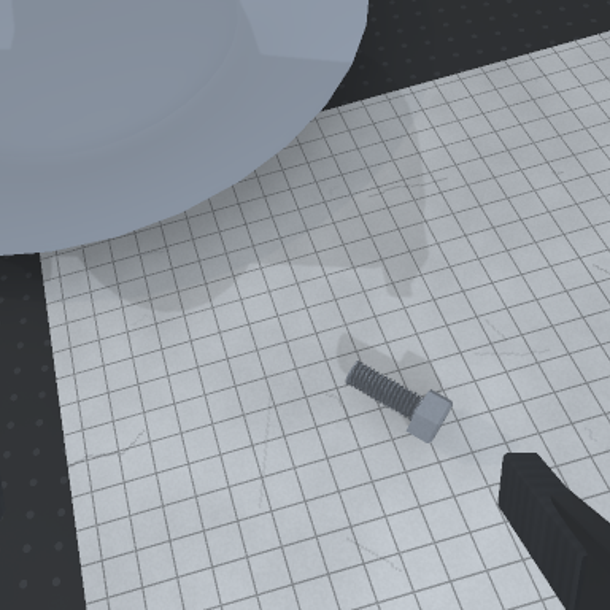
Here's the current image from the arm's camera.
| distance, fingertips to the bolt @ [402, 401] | 71 mm |
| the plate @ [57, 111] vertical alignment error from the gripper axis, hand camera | 64 mm up |
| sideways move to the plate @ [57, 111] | 73 mm left |
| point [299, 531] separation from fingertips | 58 mm |
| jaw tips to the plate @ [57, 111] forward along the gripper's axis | 160 mm |
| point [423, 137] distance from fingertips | 160 mm |
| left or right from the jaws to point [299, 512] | right |
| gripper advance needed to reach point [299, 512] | 43 mm |
